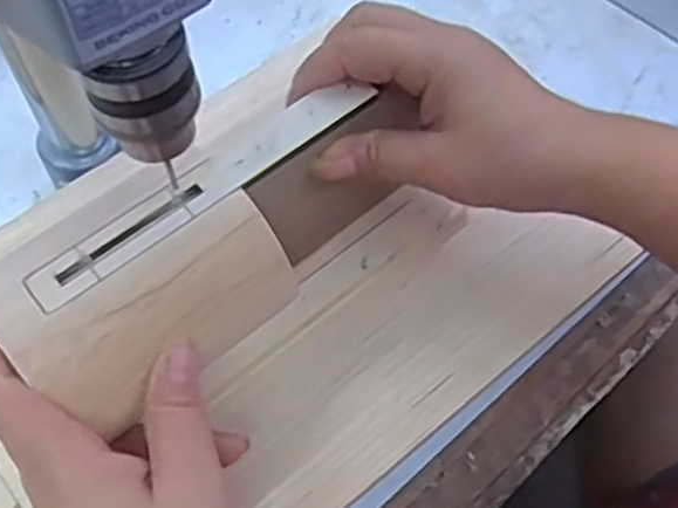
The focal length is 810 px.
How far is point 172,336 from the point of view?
0.29 m

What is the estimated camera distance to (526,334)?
35.9cm

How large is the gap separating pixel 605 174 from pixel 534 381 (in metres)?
0.14

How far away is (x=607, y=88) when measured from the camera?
1.530ft

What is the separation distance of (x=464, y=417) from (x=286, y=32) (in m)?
0.26

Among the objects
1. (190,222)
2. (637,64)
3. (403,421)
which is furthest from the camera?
(637,64)

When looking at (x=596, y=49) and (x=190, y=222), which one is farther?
(x=596, y=49)

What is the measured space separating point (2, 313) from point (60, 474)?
5.8cm

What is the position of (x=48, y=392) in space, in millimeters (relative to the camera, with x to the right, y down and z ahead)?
(-97, 46, 268)

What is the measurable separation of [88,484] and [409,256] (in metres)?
0.17

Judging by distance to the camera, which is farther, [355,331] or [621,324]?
[621,324]

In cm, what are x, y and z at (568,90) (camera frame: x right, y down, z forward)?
(13.2, -9.4, 47.1)

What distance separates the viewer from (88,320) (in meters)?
0.27

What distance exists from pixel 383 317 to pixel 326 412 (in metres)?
0.05

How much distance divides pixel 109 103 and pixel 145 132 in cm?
1.7

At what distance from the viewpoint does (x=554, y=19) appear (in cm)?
50.3

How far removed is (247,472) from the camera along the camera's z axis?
327 millimetres

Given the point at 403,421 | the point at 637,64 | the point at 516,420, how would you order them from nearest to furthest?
the point at 403,421, the point at 516,420, the point at 637,64

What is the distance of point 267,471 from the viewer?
0.33 meters

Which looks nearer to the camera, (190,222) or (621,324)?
(190,222)

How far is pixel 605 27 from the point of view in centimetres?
49.9

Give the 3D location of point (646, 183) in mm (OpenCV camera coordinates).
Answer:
(109, -25, 290)

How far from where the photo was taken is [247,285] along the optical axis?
0.30 metres
